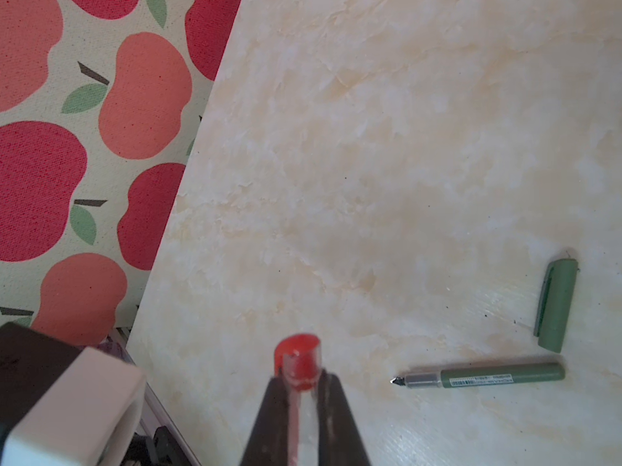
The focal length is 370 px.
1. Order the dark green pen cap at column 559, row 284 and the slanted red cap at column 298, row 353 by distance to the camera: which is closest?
The slanted red cap is in front.
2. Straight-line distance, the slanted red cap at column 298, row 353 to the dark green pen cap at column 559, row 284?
Somewhere around 233 mm.
